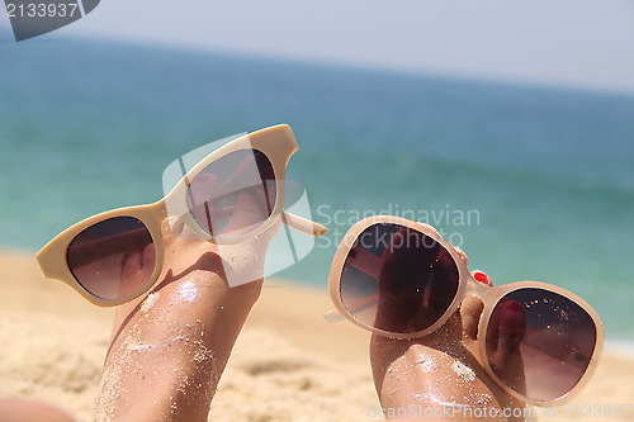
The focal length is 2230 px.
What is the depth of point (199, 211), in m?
1.16
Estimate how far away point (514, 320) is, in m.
1.15
